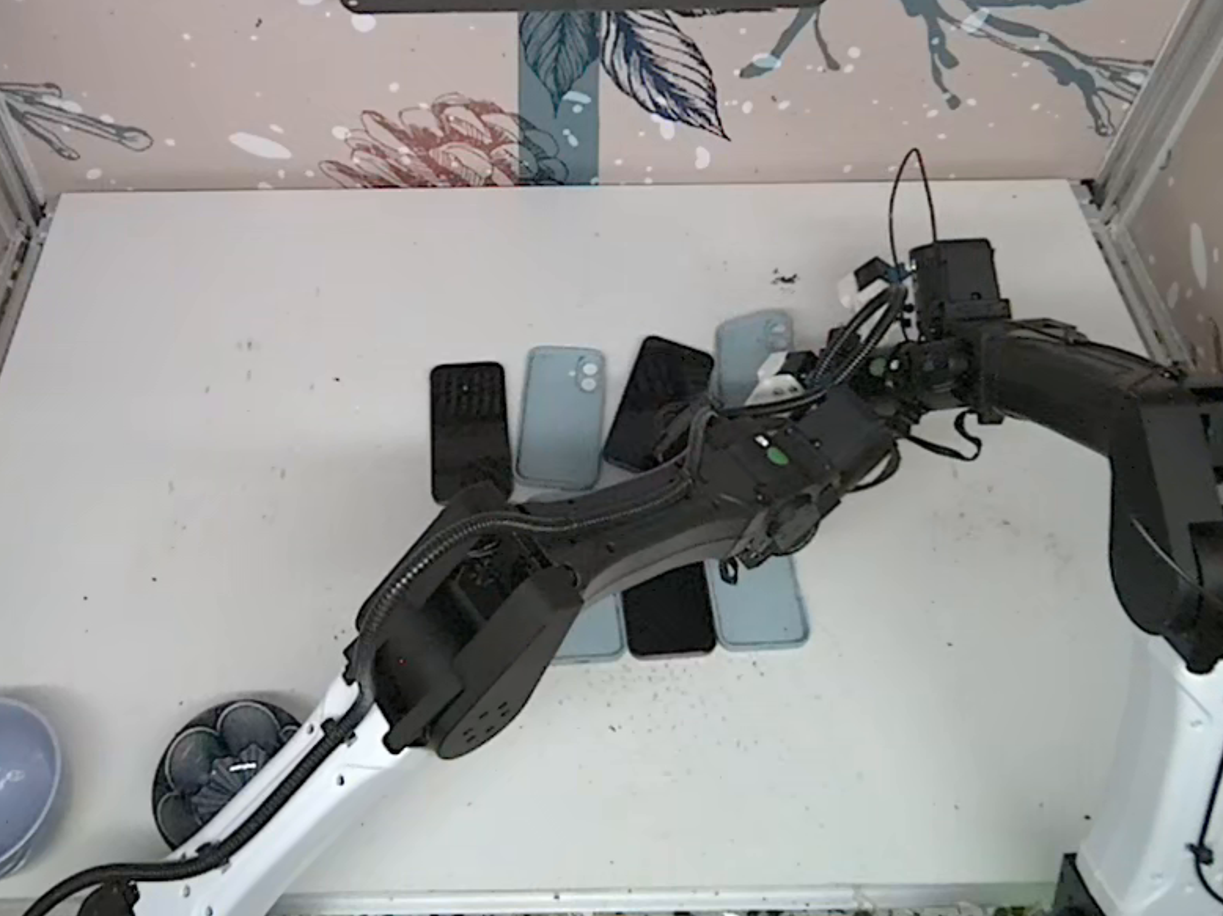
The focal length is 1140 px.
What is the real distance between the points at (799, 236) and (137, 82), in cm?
72.1
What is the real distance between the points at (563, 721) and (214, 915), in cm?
31.9
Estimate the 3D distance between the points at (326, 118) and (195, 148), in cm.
14.9
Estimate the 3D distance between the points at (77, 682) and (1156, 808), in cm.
75.2
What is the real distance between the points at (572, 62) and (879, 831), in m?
0.747
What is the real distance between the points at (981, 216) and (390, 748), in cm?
90.9
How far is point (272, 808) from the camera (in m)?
0.633
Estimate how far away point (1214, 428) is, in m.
0.605
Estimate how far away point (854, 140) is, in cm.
124.4
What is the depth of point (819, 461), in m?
0.801
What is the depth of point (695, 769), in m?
0.854
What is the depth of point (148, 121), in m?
1.225
